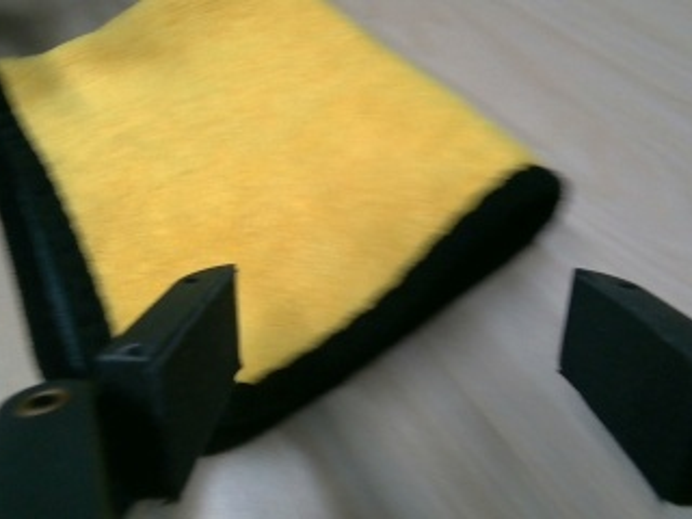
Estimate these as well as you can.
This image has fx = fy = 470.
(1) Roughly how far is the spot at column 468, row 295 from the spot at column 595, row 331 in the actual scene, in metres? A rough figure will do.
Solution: 0.06 metres
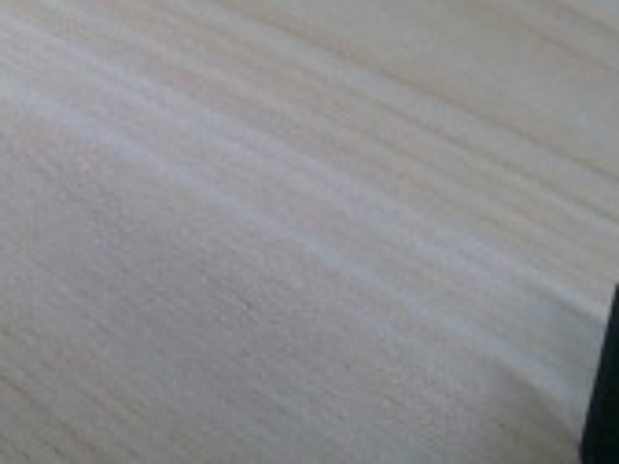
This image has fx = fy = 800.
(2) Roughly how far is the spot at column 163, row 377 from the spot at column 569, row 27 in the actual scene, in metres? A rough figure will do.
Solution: 0.09 metres
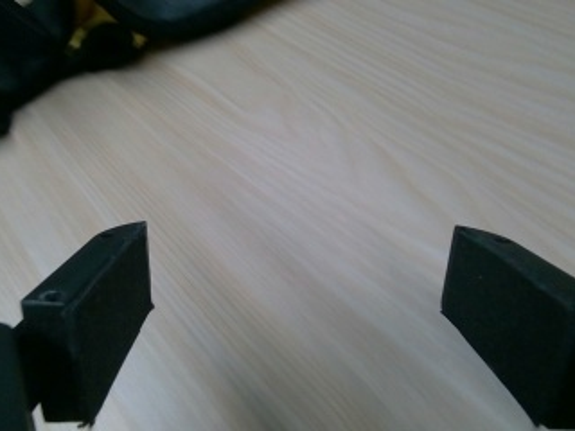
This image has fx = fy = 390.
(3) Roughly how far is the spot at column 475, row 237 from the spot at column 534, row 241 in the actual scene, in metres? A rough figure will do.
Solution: 0.09 metres
